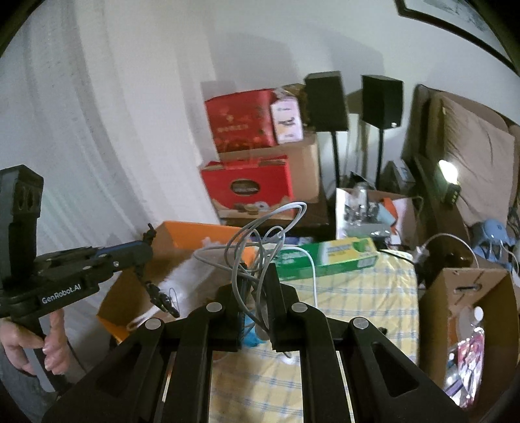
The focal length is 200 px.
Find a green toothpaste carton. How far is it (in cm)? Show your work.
Location: (325, 257)
Edges: (324, 241), (329, 275)
Apparent span = √((329 − 324)² + (275 − 241)²) = 34 px
Physical span ≈ 6.5 cm
Distance from the camera = focal length × physical span ÷ apparent span = 200 × 6.5 ÷ 34 = 38.2 cm
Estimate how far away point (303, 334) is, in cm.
6.4
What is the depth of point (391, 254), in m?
0.35
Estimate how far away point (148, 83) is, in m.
0.39
